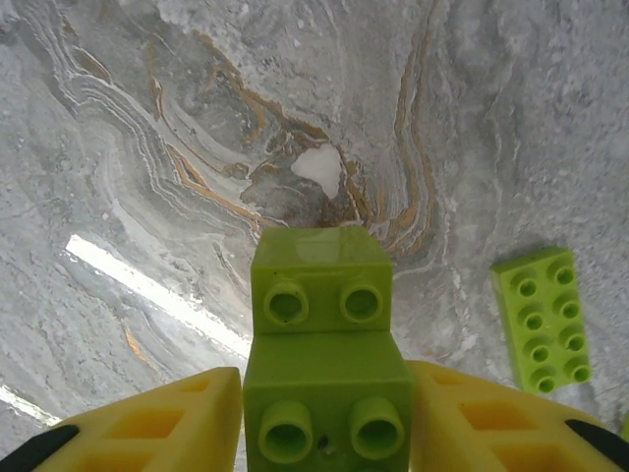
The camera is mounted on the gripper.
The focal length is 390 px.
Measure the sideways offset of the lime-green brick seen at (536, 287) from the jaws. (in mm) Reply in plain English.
91 mm right to line up with the lime-green brick seen at (536, 287).
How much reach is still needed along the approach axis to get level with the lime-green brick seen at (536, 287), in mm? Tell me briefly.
About 64 mm, forward only.
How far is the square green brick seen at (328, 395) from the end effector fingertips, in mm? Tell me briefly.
Something like 20 mm.
